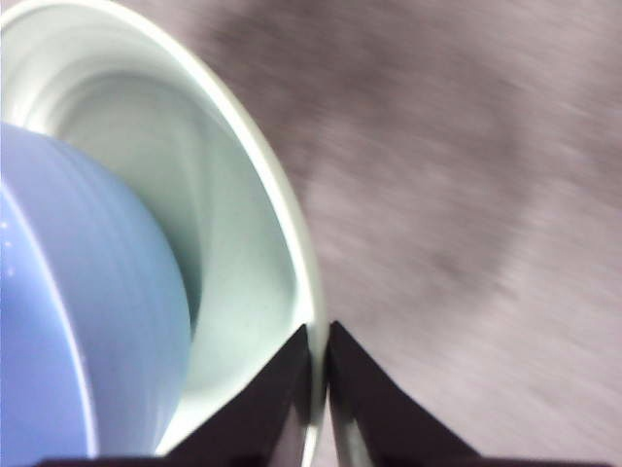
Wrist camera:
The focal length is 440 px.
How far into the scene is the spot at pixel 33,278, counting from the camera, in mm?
178 mm
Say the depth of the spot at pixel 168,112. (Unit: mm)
160 mm
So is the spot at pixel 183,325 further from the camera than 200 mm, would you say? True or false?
False
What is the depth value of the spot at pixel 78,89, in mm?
172 mm
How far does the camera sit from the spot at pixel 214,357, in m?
0.164 m
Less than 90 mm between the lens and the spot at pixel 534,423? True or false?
False
